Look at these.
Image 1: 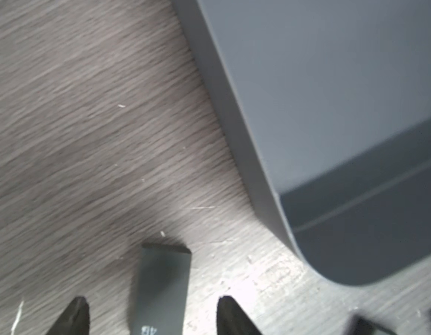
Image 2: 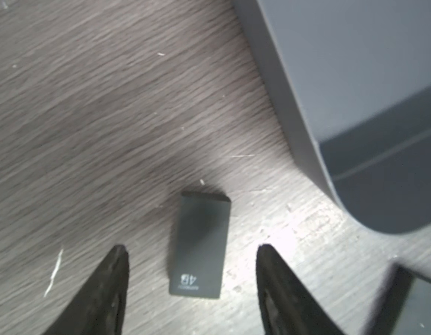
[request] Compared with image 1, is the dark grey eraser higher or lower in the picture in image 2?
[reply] higher
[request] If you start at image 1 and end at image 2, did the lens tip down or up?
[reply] down
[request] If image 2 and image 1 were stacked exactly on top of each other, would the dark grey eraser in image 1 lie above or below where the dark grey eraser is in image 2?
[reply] below
